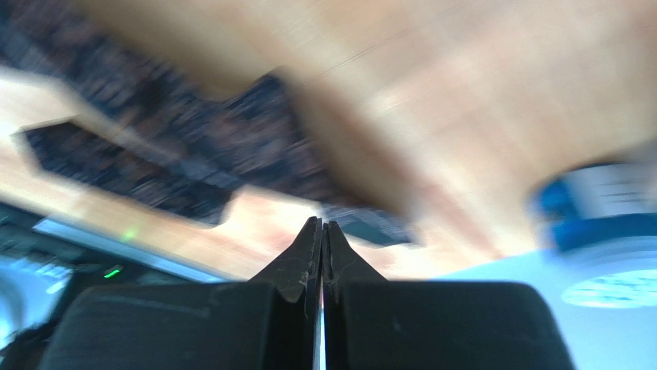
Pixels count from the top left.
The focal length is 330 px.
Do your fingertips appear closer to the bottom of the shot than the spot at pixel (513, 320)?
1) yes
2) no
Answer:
2)
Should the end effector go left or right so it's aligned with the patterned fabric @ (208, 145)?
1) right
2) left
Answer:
2)
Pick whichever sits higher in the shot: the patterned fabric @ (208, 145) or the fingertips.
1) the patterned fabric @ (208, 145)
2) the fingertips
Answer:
1)
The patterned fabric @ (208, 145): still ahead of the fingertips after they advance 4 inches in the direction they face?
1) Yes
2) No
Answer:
2)
